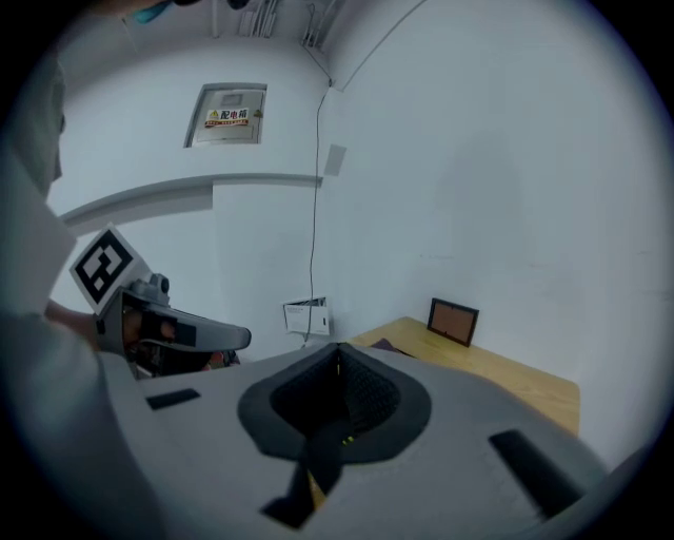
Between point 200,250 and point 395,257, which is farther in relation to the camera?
point 200,250

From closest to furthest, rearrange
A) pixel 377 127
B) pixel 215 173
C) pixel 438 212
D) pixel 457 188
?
pixel 457 188 < pixel 438 212 < pixel 377 127 < pixel 215 173

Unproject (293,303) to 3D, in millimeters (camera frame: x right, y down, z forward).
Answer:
(-286, 236, 976)

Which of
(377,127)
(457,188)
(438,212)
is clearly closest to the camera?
(457,188)

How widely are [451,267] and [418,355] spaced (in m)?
0.271

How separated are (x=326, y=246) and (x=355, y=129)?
0.718 m

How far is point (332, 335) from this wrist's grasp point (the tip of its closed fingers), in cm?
104.5

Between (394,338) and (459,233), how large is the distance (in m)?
0.368

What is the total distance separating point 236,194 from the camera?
0.770 meters

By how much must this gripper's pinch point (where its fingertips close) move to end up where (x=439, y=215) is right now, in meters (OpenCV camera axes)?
(0.318, -0.208, 0.321)

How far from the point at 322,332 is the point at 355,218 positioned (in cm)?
69.3

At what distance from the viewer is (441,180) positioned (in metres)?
0.398

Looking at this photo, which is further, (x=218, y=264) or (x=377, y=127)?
(x=218, y=264)

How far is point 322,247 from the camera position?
3.347ft

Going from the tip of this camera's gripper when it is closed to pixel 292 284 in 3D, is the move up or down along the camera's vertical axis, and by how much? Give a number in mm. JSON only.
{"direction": "down", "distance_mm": 60}

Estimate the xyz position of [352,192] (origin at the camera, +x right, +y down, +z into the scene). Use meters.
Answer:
(0.077, -0.403, 0.822)

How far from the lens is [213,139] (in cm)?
64.3

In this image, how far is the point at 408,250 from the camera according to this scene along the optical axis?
0.558 metres

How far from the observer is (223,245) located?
0.781 metres

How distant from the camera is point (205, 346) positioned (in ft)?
0.360

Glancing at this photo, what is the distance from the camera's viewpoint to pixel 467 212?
1.152 ft

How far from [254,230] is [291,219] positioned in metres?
0.226

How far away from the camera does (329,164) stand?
2.899 feet

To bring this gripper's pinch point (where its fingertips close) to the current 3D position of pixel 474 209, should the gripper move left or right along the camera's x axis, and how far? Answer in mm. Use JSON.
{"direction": "right", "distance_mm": 367}

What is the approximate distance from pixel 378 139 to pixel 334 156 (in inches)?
13.72

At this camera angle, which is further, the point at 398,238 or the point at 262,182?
the point at 262,182

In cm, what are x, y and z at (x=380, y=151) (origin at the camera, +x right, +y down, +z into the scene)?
(18.6, -50.1, 59.4)
